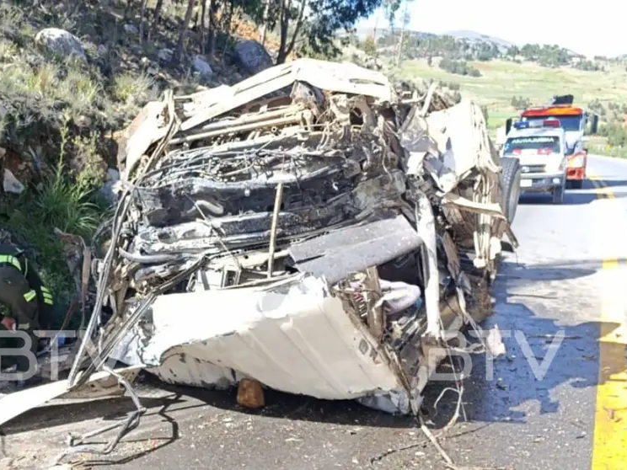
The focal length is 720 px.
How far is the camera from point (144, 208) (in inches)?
173

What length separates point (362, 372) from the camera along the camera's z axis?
3864mm

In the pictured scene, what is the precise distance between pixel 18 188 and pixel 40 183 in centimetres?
29

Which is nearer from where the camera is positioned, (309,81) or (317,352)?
(317,352)

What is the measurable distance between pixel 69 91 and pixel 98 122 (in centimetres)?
71

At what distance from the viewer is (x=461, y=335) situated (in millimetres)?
4919

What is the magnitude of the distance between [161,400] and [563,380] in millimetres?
2641

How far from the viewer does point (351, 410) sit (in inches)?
170

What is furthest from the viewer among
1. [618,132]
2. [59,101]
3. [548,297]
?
[618,132]

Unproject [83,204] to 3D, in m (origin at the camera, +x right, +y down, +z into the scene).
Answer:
(-2.49, -0.33, 7.72)

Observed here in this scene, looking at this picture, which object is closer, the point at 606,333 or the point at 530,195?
the point at 606,333

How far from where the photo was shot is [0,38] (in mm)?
10376

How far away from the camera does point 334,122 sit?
438 cm

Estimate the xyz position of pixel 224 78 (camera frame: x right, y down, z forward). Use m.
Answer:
(-2.28, -4.00, 18.46)

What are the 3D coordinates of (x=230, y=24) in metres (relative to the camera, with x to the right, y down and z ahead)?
(-2.62, -6.62, 22.72)

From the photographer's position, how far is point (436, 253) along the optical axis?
4.45 metres

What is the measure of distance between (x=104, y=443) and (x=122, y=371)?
484mm

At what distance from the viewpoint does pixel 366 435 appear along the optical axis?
3.97m

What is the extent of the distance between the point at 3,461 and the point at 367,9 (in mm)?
21850

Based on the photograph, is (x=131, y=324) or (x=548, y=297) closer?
(x=131, y=324)

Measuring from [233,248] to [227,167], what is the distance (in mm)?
501

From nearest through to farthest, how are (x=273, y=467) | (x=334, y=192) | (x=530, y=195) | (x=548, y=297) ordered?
1. (x=273, y=467)
2. (x=334, y=192)
3. (x=548, y=297)
4. (x=530, y=195)

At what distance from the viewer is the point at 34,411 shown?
434cm
